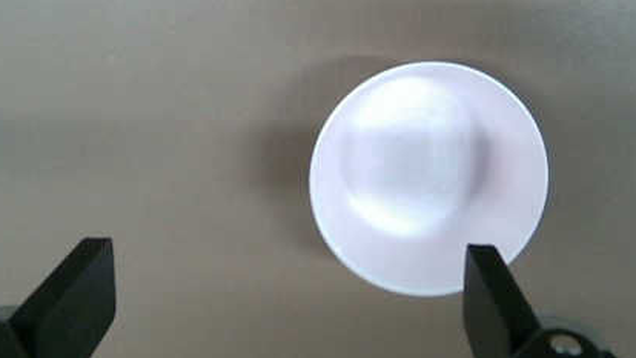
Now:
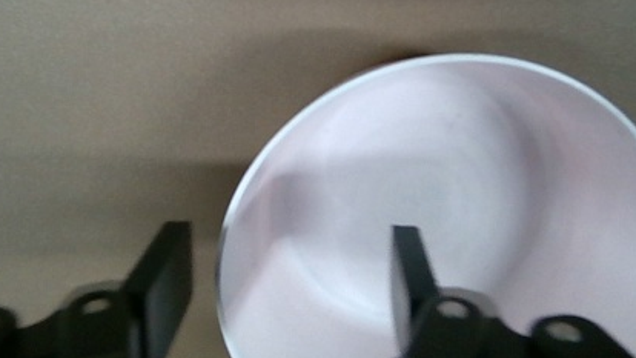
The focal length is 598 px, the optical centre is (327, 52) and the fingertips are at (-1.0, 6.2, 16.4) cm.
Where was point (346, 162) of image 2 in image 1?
[373, 131]
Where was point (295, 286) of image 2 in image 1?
[343, 200]
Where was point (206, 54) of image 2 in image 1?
[296, 67]
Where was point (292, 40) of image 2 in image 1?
[344, 61]
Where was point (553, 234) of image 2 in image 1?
[492, 175]
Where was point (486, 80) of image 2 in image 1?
[451, 84]
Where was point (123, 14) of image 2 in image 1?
[254, 45]
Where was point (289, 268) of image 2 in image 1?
[341, 190]
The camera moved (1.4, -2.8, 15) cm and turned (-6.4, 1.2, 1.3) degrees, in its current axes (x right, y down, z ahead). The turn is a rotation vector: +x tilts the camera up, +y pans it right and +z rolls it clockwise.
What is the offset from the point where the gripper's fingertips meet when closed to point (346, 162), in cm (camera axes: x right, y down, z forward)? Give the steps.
Same point in image 1: (373, 131)
Lens distortion: small
Corrected for the turn = (373, 131) rotated by (6.4, -1.2, -1.3) degrees = (361, 63)
Shift in y = 63 - 162 = -99 px
Pixels from centre = 63 - 52 = 11 px
Depth = (focal length × move down - pixels from centre × move ahead) / shift = (598 × (-2.8) - 11 × 15) / (-99) = (-1674.4 - 165) / (-99) = -1839.4 / (-99) = 18.6 cm
Right of the camera = (x - centre x) × depth / focal length = (346 - 327) × 18.6 / 598 = 0.6 cm
Down from the camera = (y - centre y) × depth / focal length = (162 - 52) × 18.6 / 598 = 3.4 cm
From the fingertips = (right, down, depth) - fingertips = (0.6, 3.4, 18.6) - (-1.0, 6.2, 16.4) = (1.6, -2.8, 2.2) cm
Between the fingers? no
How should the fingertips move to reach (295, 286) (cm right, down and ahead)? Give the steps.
Same point in image 1: (343, 200)
Lens distortion: small
Corrected for the turn = (343, 200) rotated by (6.4, -1.2, -1.3) degrees = (333, 130)
Shift in y = 130 - 286 = -156 px
Pixels from centre = 130 - 52 = 78 px
Depth = (focal length × move down - pixels from centre × move ahead) / shift = (598 × (-2.8) - 78 × 15) / (-156) = (-1674.4 - 1170) / (-156) = -2844.4 / (-156) = 18.2 cm
Right of the camera = (x - centre x) × depth / focal length = (295 - 327) × 18.2 / 598 = -1.0 cm
Down from the camera = (y - centre y) × depth / focal length = (286 - 52) × 18.2 / 598 = 7.1 cm
From the fingertips = (right, down, depth) - fingertips = (-1.0, 7.1, 18.2) - (-1.0, 6.2, 16.4) = (0.0, 0.9, 1.8) cm
Between the fingers? no
